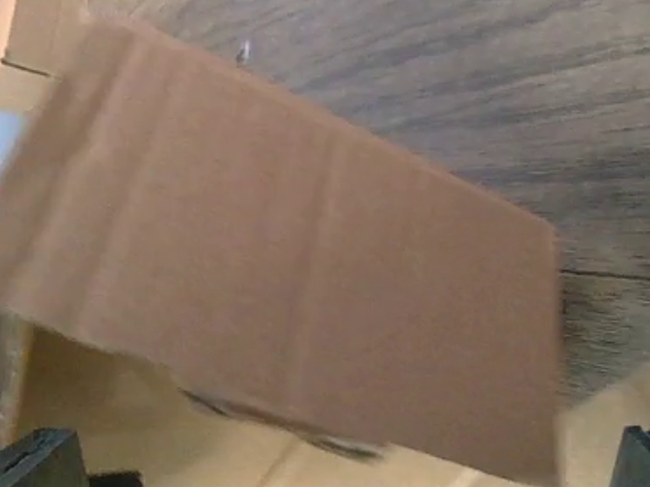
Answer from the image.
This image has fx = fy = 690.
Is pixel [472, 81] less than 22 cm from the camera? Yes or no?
yes
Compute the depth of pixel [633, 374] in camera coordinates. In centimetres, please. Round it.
13 cm
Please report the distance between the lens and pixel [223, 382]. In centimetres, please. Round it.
9 cm
